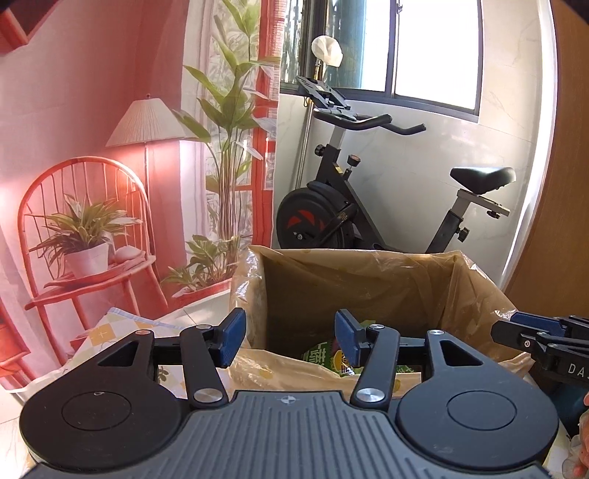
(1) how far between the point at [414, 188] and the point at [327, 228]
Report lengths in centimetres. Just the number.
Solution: 45.2
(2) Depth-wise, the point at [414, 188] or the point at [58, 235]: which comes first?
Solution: point at [58, 235]
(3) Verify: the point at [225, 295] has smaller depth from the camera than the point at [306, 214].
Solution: Yes
